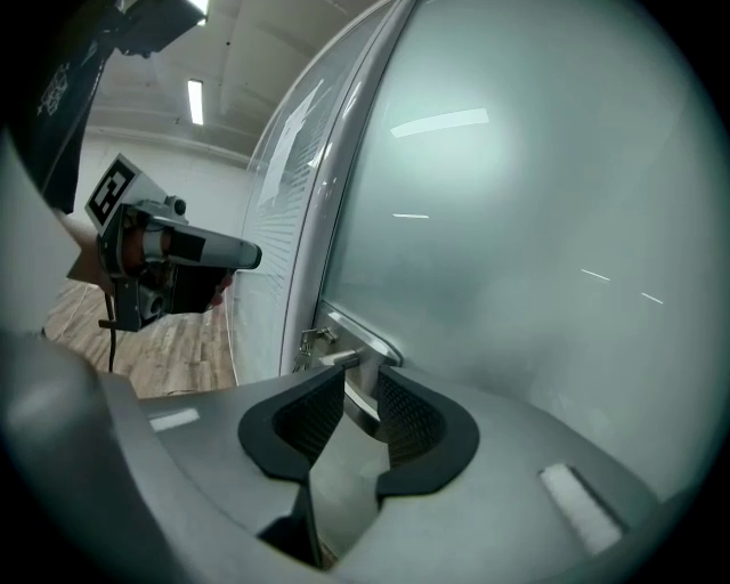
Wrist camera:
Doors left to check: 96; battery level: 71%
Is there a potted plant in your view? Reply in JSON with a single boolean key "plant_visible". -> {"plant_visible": false}
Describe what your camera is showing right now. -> A gripper with black textured fingers is near a metal lock fitting on a frosted glass panel, while a hand on the left holds another device with a square black-and-white marker in a room with a wood-look floor.
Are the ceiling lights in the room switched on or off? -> Switched on
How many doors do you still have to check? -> 96 doors
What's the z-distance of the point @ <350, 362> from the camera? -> 0.192m
